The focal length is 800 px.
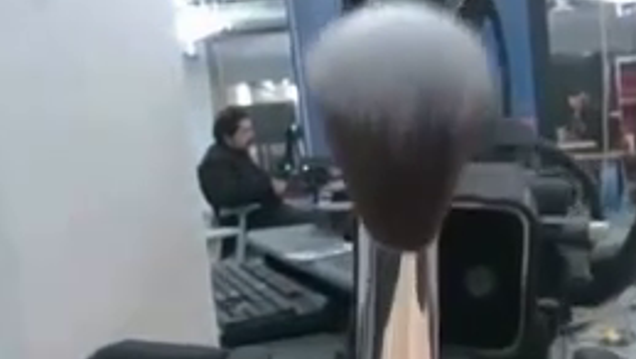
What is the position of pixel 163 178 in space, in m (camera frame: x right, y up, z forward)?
(-0.073, 0.000, 0.382)

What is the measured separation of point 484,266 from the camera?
21.1cm

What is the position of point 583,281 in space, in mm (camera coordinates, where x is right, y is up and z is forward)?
(72, -28, 212)

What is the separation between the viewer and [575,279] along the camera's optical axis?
21.2 cm

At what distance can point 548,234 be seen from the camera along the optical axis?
0.680 feet

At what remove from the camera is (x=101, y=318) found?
35.7cm

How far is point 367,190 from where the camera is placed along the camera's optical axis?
10.2 cm

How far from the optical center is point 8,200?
34.6 centimetres

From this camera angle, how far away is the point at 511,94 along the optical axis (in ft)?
2.601

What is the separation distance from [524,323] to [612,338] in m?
3.721

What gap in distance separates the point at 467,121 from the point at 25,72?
0.288 m

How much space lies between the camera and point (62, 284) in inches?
13.84

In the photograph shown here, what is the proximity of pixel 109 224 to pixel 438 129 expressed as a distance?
28.7 centimetres

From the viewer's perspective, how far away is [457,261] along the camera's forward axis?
0.212 meters

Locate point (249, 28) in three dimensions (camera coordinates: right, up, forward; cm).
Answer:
(-38.1, 84.1, 457.7)
